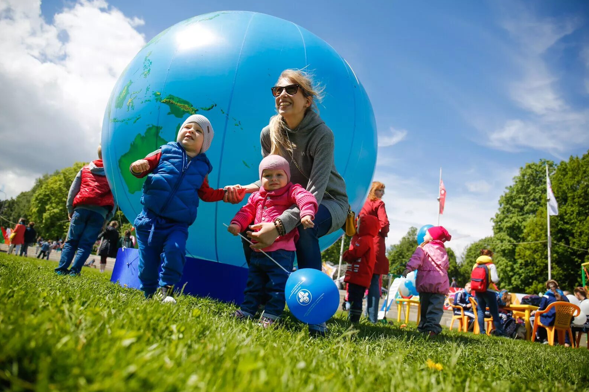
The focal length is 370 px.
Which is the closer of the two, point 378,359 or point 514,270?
point 378,359

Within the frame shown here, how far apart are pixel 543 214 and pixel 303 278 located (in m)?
29.4

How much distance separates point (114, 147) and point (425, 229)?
4.54 m

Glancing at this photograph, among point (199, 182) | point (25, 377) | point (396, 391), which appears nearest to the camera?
point (25, 377)

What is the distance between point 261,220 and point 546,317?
22.6 feet

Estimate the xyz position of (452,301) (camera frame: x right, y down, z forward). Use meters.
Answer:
(6.42, 4.31, 14.93)

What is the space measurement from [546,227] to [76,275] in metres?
29.2

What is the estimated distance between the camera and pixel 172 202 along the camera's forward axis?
3.13m

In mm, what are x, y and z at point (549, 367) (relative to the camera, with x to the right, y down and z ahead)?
(1819, 1223, 2617)

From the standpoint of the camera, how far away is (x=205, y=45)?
154 inches

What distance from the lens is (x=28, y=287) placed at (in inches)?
87.1

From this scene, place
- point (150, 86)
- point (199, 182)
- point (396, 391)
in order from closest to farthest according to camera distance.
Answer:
point (396, 391) → point (199, 182) → point (150, 86)

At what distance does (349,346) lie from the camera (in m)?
2.06

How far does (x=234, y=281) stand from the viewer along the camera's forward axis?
396cm

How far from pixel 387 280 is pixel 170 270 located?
5448cm

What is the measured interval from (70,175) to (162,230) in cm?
4881

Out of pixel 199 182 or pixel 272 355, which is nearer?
pixel 272 355

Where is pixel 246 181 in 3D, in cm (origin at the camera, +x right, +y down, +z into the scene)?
(-49, -15, 380)

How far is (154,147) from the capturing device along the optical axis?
12.7 feet

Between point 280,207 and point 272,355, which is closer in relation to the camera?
point 272,355

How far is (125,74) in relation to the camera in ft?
14.4

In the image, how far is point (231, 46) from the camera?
153 inches

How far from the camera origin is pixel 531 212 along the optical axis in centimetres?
2975
